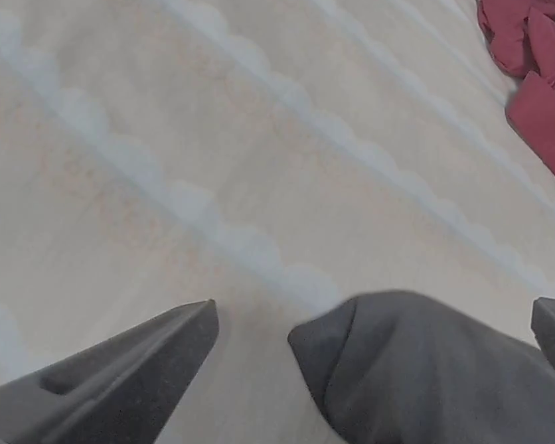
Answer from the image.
**Question:** Check if the spot at pixel column 212, row 407 is closer to camera than the spot at pixel column 311, row 297. (yes/no)
**Answer:** yes

**Question:** Tell me: the spot at pixel column 427, row 147 or the spot at pixel column 234, row 18, which is nearer the camera?
**Answer:** spot at pixel column 234, row 18

**Question:** depth from camera for the spot at pixel column 169, row 41
(Unit: centimetres) Leave out the unit.
**Answer:** 14.7

**Question:** Estimate the camera's range to the spot at pixel column 544, row 288. (Unit: centimetres) Leave out the unit.
**Answer:** 19.5

**Question:** Quick one: depth of the spot at pixel column 266, row 372? (Unit: centimetres) Leave out the unit.
**Answer:** 12.7

**Question:** Please determine how far apart the spot at pixel column 311, row 297 and the spot at pixel column 169, row 41 are. (Unit: centimetres) Leave out the unit.
**Answer:** 12.9

**Question:** What is the direct line distance between the spot at pixel column 544, row 288 and the spot at pixel column 234, row 18? (Unit: centimetres) Leave out the unit.
**Answer:** 26.3

